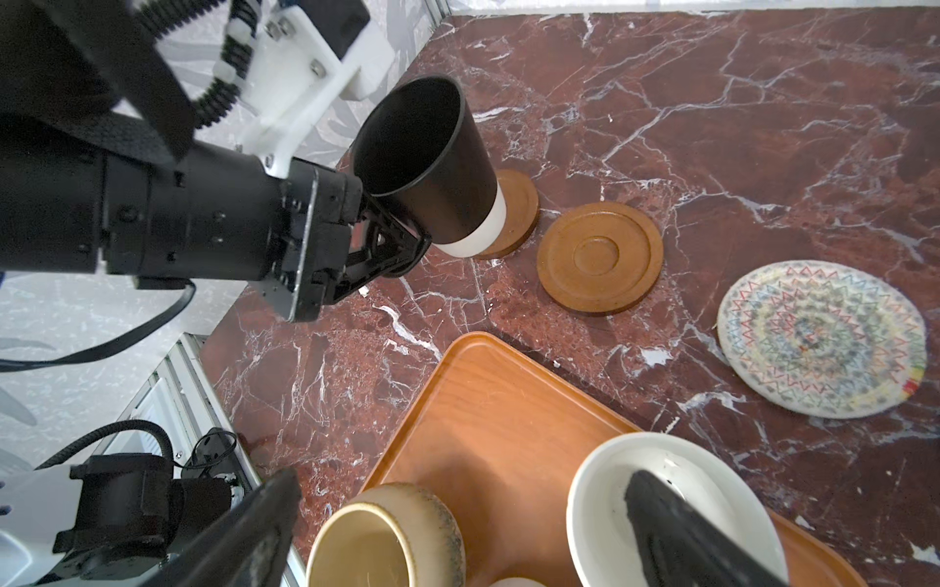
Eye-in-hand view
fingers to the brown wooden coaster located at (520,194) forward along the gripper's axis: 32.0 centimetres
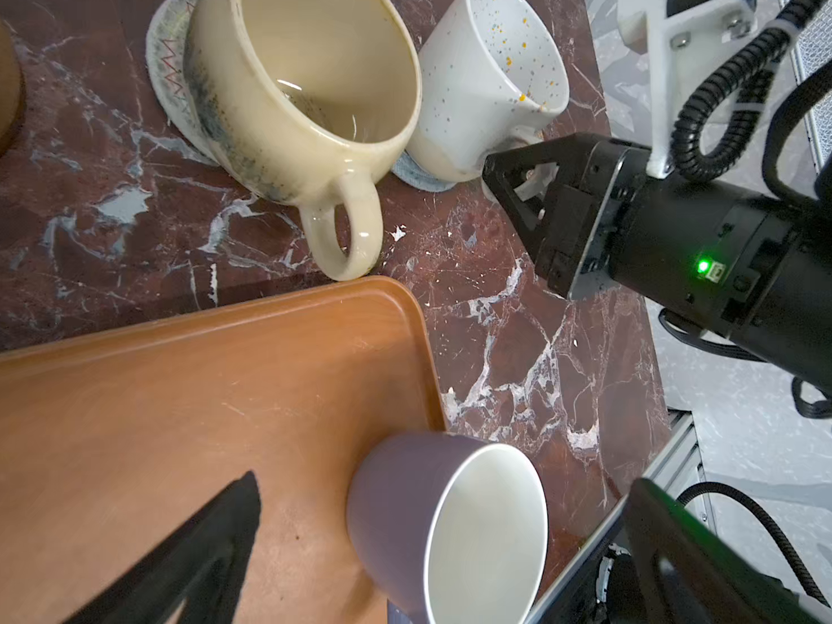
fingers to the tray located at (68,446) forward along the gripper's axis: 5.4 centimetres
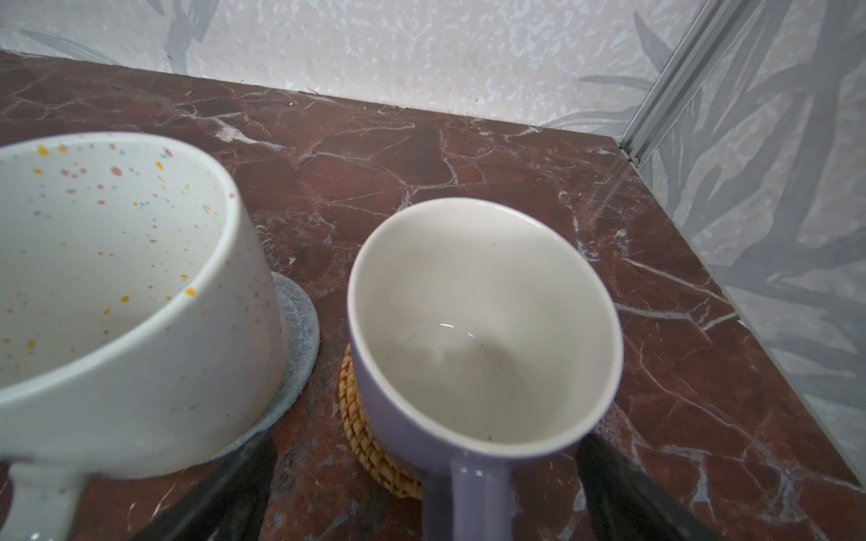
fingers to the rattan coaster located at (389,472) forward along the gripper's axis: 2.6 centimetres
